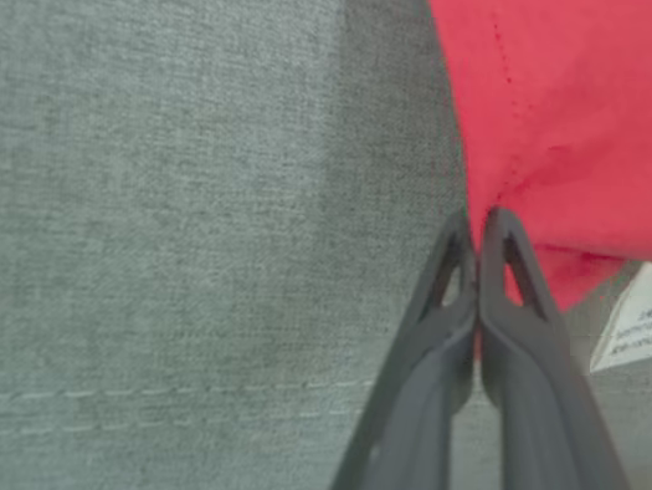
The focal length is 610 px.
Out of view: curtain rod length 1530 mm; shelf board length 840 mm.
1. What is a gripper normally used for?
It is used to grasp and hold objects.
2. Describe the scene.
A dark two-fingered gripper reaches in from the bottom and is closed on the edge of a bright red cloth. The cloth lies over a grey-green woven surface with two lines of stitching. A white tag with faint print is partly visible at the right.
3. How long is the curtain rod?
1530 mm
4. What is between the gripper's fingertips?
The edge of the red cloth
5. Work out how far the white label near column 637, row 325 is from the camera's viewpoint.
Around 15.6 centimeters.
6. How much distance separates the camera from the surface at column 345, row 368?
Its depth is about 13.9 centimeters.
